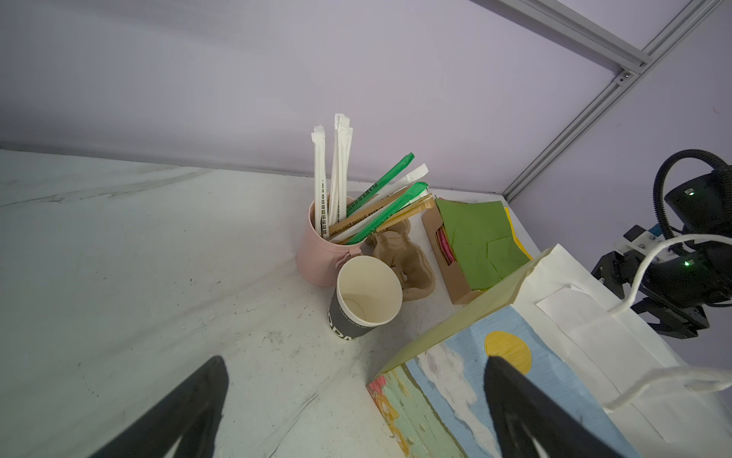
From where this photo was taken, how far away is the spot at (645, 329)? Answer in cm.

21.0 cm

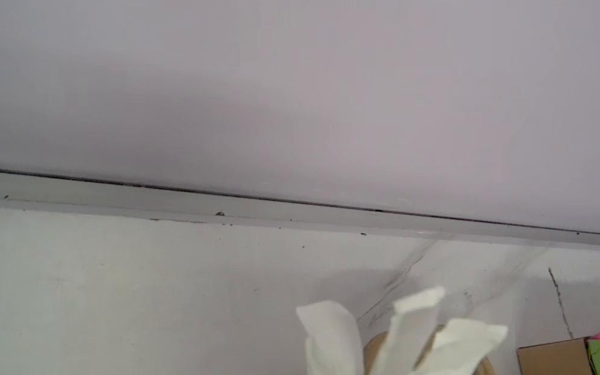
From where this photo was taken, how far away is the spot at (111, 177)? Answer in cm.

29.8 cm

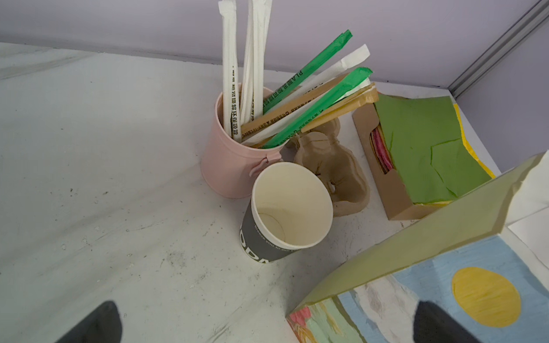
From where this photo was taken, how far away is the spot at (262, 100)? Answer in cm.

35.4 cm

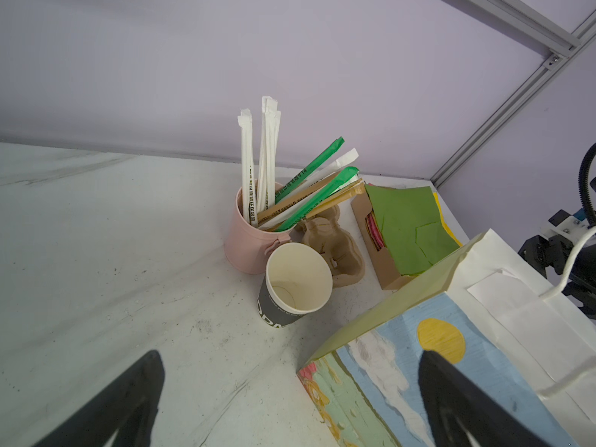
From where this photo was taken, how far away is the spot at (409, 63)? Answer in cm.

50.7 cm

